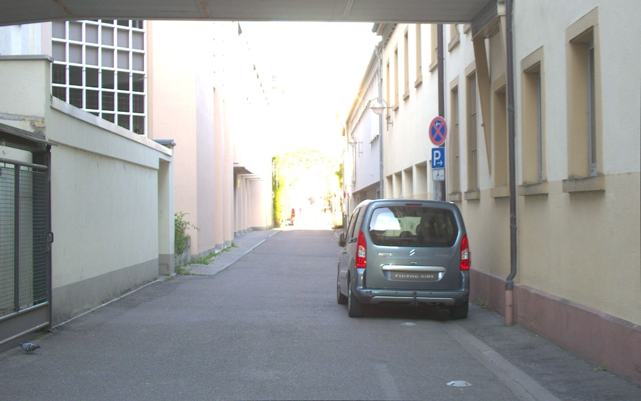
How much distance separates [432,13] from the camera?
16.6 meters

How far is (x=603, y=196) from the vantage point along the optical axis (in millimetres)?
10953

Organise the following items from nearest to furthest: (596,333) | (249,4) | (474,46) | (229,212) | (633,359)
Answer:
(633,359) → (596,333) → (249,4) → (474,46) → (229,212)

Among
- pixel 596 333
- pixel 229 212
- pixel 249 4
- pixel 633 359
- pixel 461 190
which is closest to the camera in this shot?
pixel 633 359

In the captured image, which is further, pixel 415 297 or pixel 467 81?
pixel 467 81

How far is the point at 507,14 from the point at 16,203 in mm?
6964

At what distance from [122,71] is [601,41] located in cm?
2215

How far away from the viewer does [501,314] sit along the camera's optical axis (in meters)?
17.5

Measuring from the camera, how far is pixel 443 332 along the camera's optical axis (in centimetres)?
1585

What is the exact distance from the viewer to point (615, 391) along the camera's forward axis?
10022 mm

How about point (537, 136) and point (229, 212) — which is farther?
point (229, 212)

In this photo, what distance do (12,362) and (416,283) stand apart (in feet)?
21.3

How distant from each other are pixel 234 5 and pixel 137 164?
5549 mm

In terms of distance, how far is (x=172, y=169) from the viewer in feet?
88.9

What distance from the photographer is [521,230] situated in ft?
50.4

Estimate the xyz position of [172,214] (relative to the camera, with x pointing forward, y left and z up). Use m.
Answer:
(27.07, 3.45, -0.42)

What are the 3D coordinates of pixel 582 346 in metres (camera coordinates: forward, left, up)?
(12.04, -2.78, -1.57)

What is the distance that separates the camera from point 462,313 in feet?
56.0

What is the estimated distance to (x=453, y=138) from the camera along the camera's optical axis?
2276 cm

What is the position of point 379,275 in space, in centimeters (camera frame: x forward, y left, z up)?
(1658, -88, -113)

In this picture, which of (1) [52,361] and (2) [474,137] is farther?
(2) [474,137]

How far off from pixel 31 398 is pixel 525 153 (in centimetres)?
825

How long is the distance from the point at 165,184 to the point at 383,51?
19341 millimetres
